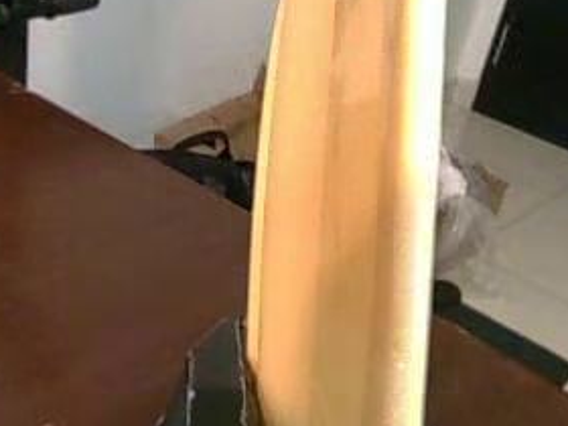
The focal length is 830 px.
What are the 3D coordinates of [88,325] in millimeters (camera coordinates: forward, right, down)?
(317, -77, 44)

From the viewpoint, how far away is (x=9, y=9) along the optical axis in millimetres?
923

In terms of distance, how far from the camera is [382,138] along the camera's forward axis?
61 millimetres

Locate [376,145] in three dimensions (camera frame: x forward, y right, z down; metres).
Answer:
(0.062, 0.007, -0.005)

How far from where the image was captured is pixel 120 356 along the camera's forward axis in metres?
0.305

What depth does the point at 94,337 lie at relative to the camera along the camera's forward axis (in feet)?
1.019

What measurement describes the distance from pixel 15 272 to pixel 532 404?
0.706 feet

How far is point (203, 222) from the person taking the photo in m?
0.406

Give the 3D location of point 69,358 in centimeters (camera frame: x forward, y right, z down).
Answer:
(29.8, -7.9, 5.4)

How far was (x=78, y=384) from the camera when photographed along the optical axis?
0.938 ft

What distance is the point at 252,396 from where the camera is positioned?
0.289ft

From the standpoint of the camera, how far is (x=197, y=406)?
8.4 centimetres

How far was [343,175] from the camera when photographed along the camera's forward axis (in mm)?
71
